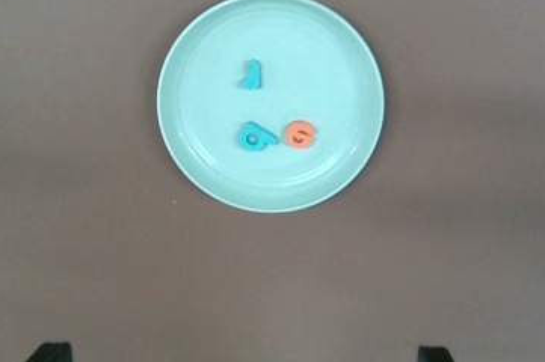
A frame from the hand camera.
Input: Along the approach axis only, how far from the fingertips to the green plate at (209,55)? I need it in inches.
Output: 14.4
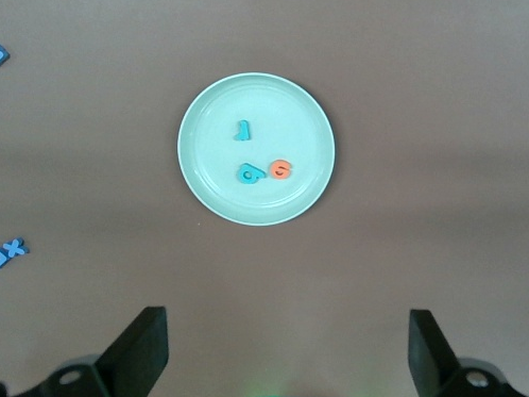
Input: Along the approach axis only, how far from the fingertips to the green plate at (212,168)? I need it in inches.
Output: 15.2
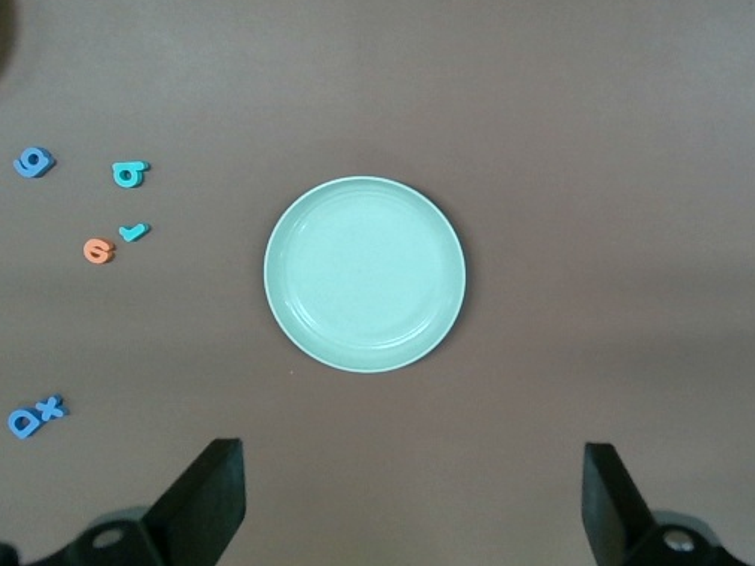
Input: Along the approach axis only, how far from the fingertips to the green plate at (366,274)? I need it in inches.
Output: 16.9
